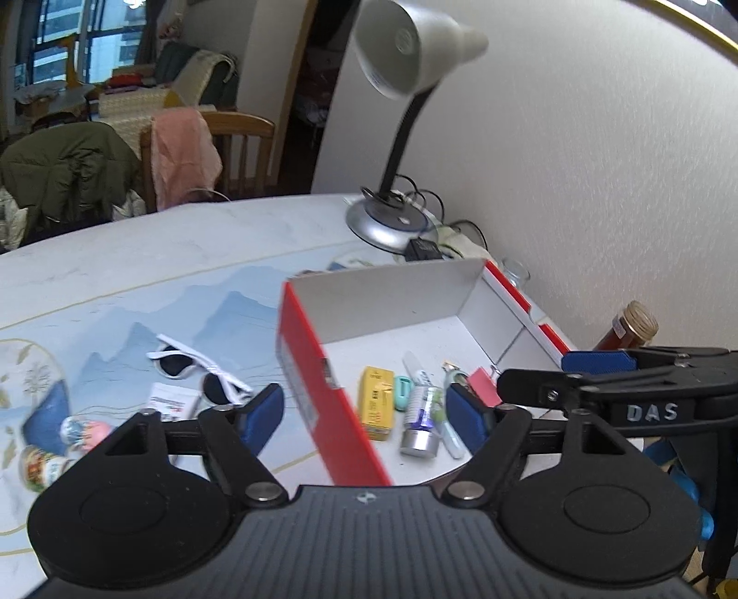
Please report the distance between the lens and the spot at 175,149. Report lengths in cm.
87.9cm
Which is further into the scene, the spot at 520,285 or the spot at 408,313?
The spot at 520,285
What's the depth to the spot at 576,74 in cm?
45.6cm
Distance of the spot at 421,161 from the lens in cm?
83.6cm
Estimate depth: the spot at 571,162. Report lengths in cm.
53.9cm
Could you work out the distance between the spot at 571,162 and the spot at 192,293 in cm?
69.2cm
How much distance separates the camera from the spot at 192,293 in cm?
41.7cm
